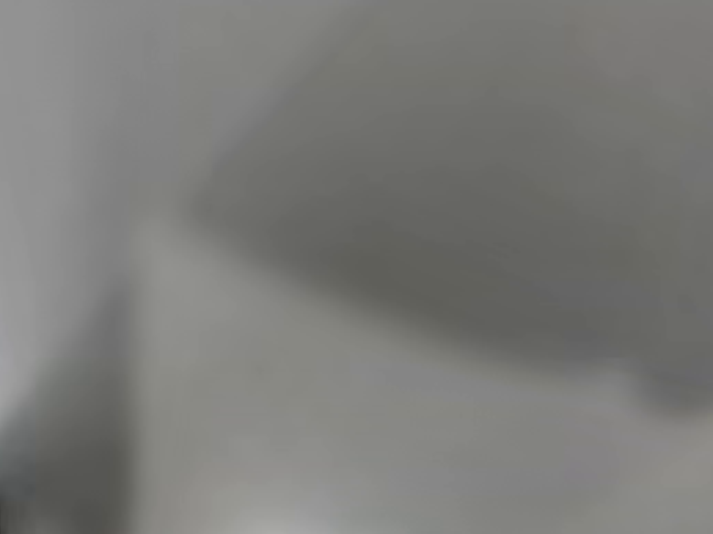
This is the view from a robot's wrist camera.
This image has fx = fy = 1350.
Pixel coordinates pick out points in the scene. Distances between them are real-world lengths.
spatial distance the point at (447,213) to the point at (174,452):
3 cm
camera depth of the point at (306,350):
10 cm
the point at (452,172) depth:
9 cm
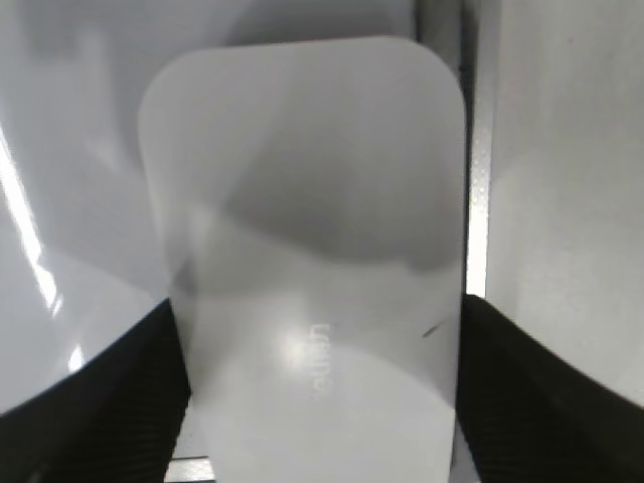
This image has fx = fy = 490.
spatial distance the point at (53,300) to the point at (264,257):
8 cm
camera depth of the point at (540,188):
14 cm
the point at (142,275) depth:
14 cm
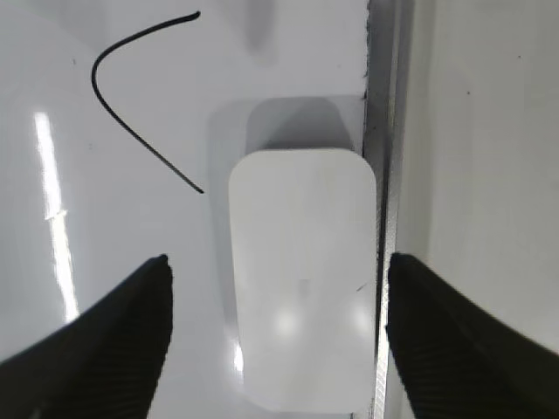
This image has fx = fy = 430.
spatial distance the point at (206,323) to the point at (298,33):
16 cm
camera depth of the point at (160,352):
11 cm
the point at (335,24) depth:
18 cm
